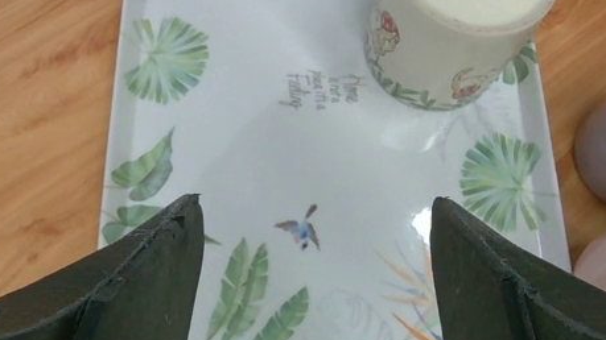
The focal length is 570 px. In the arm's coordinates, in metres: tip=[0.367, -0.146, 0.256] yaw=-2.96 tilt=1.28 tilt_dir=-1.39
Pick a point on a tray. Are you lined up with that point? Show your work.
Tray: pixel (258, 123)
Where the gripper would land, going straight down: (312, 307)
Offset right in the picture ≈ -0.041 m
Offset up in the picture ≈ 0.126 m
Picture right, in the arm's axes = (cos(yaw), sin(yaw)) = (cos(-2.96), sin(-2.96)) = (-0.984, -0.181)
Picture up, in the arm's axes = (-sin(yaw), cos(yaw)) = (0.181, -0.984)
Move = offset right · picture right + offset up · picture up = -0.041 · (-0.984, -0.181) + 0.126 · (0.181, -0.984) = (0.063, -0.117) m
Goal = tip + move = (0.367, -0.146) + (0.063, -0.117) = (0.430, -0.263) m
Length of the move = √(0.063² + (-0.117)²) = 0.133 m
Lined up (within 0.02 m)? 0.133 ≥ 0.02, so no
